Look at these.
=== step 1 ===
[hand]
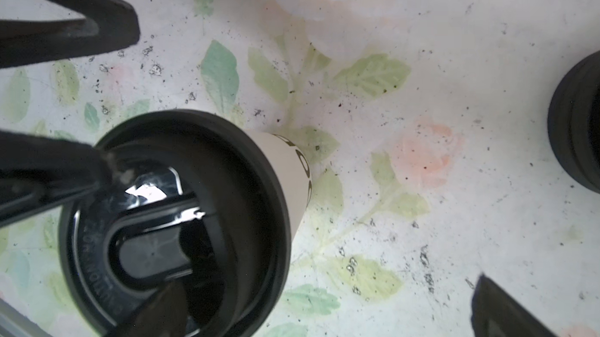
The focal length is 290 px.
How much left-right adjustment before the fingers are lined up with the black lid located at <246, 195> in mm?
left: 27 mm
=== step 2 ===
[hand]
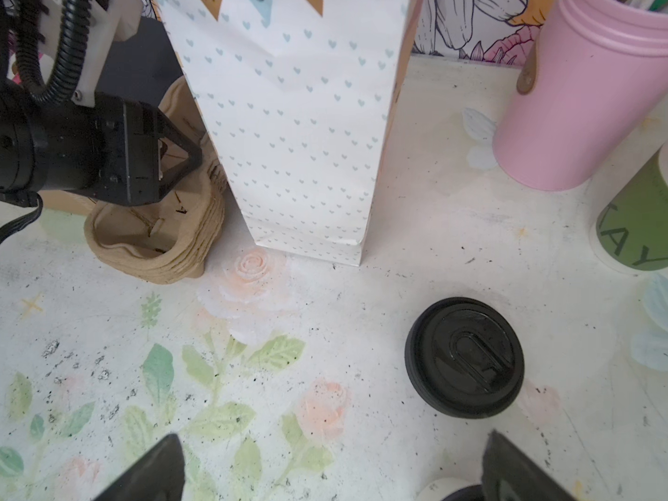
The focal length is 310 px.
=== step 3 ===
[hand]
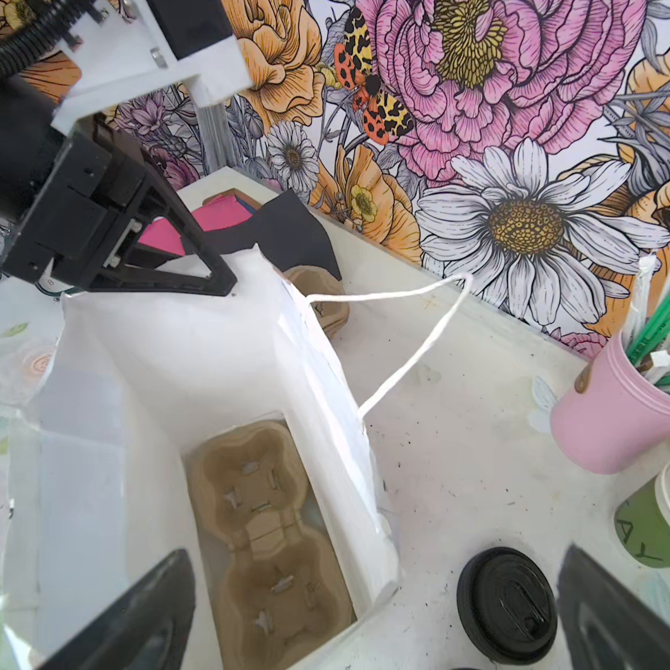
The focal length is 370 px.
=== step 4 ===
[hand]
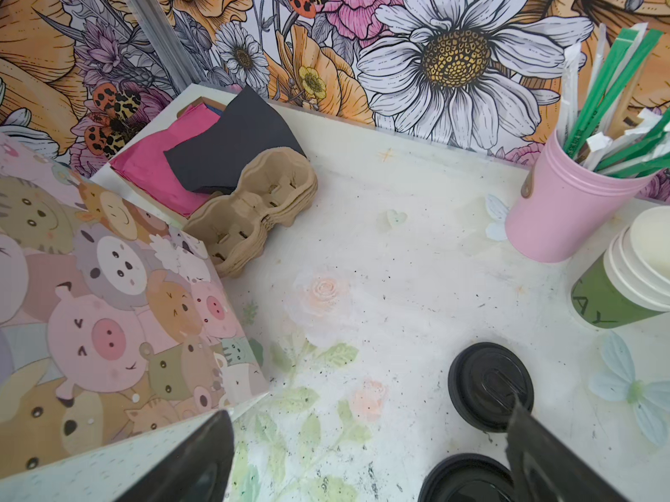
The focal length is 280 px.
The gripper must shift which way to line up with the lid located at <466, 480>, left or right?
right
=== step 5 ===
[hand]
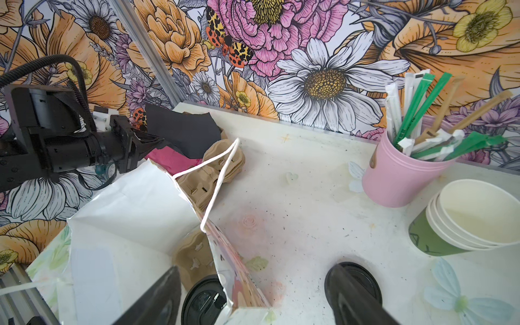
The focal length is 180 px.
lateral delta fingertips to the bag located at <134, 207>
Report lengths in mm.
left: 176 mm
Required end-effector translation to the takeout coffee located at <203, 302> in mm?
left: 69 mm, down: 176 mm, forward: 88 mm
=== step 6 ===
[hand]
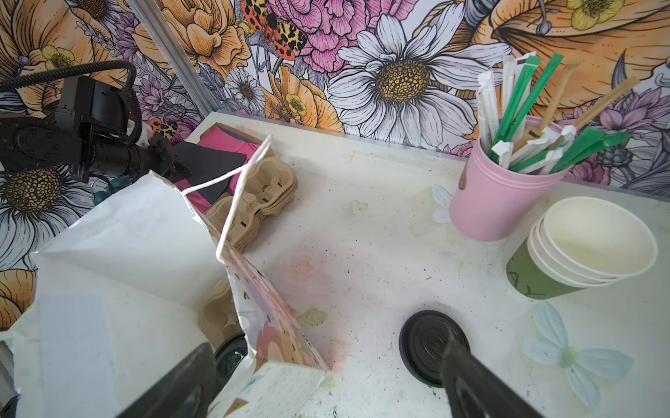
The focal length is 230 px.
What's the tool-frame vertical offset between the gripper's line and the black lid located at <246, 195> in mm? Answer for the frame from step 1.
up: 24 mm
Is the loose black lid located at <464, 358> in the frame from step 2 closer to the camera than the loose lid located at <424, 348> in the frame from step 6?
yes
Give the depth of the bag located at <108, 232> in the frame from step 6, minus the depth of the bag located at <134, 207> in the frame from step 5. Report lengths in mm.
-41 mm
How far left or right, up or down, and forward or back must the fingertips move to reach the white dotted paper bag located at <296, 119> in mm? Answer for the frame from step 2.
left: 17 mm, up: 79 mm, forward: 123 mm
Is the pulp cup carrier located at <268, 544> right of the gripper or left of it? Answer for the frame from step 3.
left
